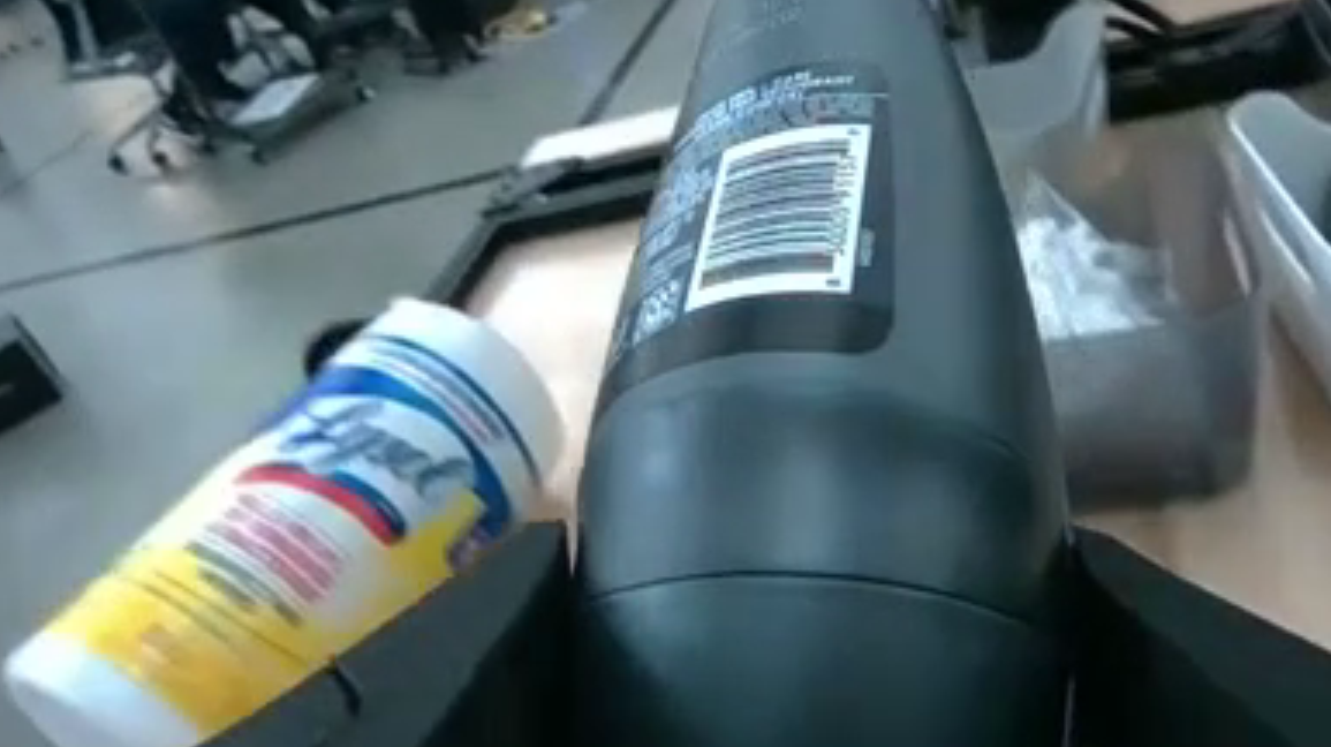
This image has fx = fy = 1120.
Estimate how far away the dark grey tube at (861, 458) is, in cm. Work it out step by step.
True size ≈ 4.2 cm
Opposite edges: (585, 458), (1059, 458)
Apparent size = 1059 − 585 = 474 px
Distance = focal length × true size ÷ apparent size = 1120 × 4.2 ÷ 474 = 9.9 cm
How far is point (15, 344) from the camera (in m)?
3.01
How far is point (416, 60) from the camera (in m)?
4.35
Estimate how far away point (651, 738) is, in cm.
8.3
